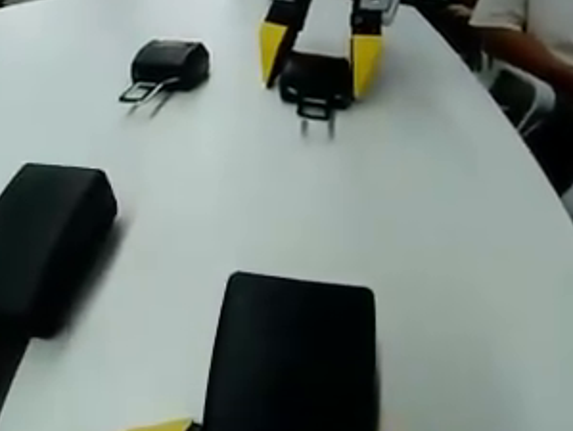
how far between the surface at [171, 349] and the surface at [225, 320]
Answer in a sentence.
The real-world distance between the surface at [171, 349] and the surface at [225, 320] is approximately 1.7 in.
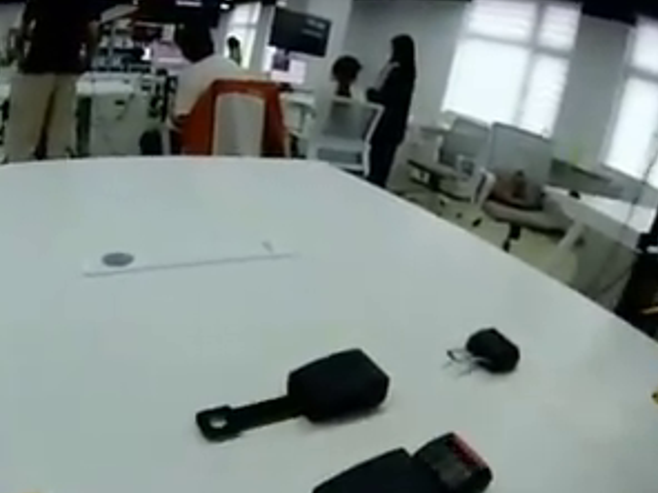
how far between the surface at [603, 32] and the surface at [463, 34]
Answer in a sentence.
The real-world distance between the surface at [603, 32] and the surface at [463, 34] is approximately 73.6 in.
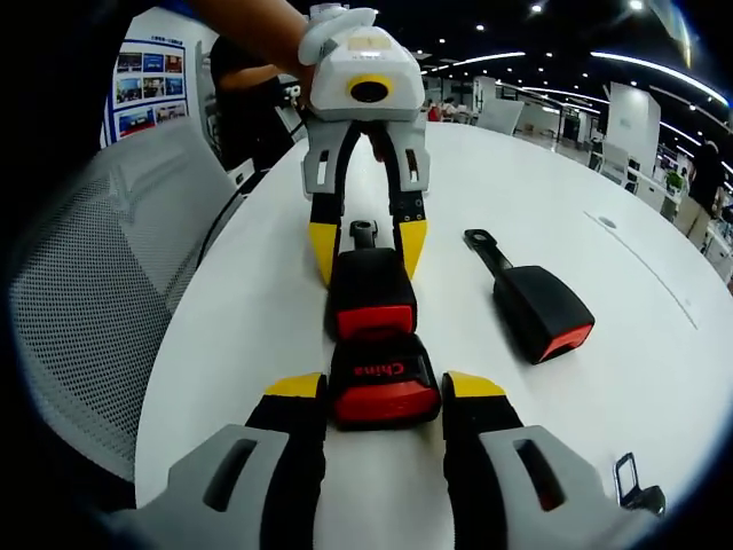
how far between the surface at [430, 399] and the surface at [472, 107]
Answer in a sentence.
The real-world distance between the surface at [430, 399] and the surface at [472, 107] is approximately 280.5 in.
